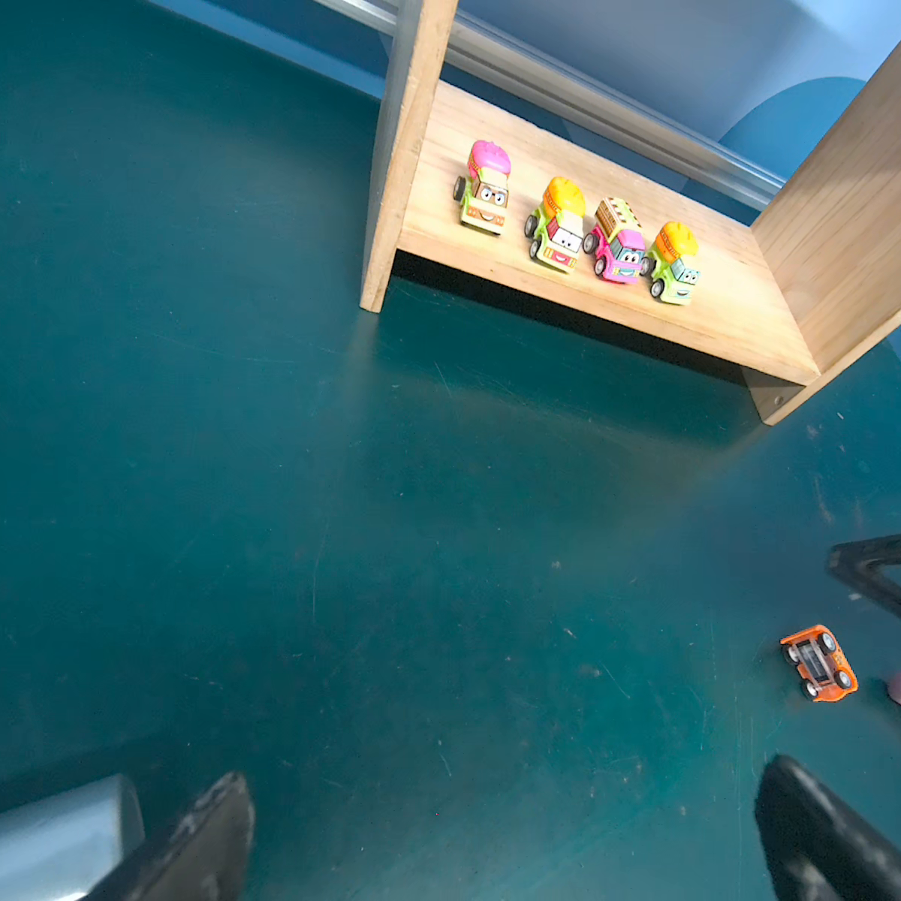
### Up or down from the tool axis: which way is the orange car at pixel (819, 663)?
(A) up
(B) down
B

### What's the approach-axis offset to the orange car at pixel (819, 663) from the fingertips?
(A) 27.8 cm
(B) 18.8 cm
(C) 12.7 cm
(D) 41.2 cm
B

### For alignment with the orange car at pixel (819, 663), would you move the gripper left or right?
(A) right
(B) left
A

